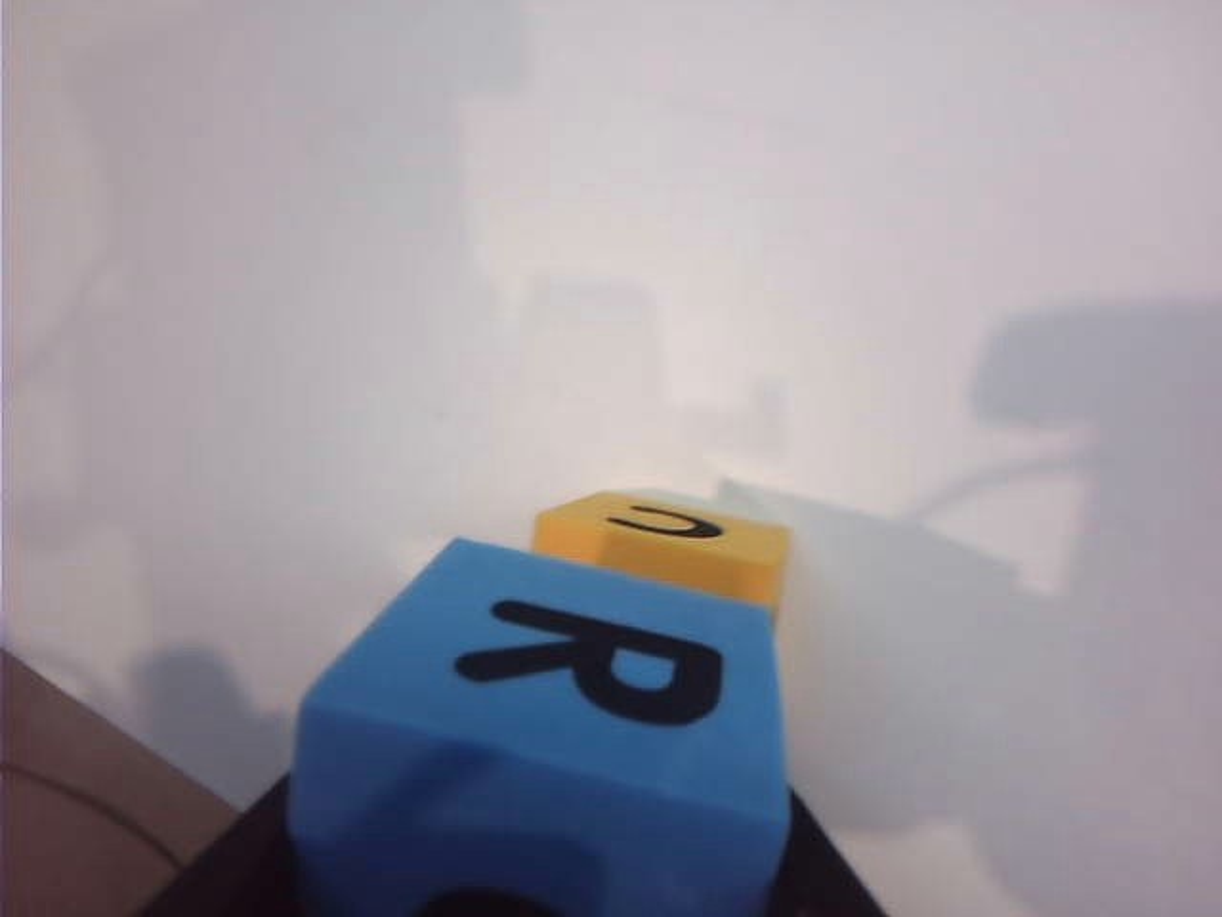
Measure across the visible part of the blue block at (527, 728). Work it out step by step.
True size ≈ 5.0 cm
Opposite edges: (298, 728), (781, 728)
Size in the image = 781 - 298 = 483 px
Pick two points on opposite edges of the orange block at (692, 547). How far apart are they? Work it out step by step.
True size ≈ 5.2 cm
Opposite edges: (548, 508), (783, 573)
Size in the image = √((783 - 548)² + (573 - 508)²) = 244 px
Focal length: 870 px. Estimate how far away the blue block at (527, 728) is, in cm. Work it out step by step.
Depth = focal length × true size / size in the image = 870 × 5.0 / 483 = 9.0 cm
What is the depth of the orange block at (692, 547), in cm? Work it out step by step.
Depth = focal length × true size / size in the image = 870 × 5.2 / 244 = 18.5 cm
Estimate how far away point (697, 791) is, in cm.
8.4
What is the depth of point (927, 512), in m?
0.205
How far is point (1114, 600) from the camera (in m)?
0.195
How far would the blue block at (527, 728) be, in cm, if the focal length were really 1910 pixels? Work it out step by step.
Depth = focal length × true size / size in the image = 1910 × 5.0 / 483 = 19.8 cm
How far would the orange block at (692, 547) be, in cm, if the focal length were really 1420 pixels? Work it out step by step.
Depth = focal length × true size / size in the image = 1420 × 5.2 / 244 = 30.3 cm
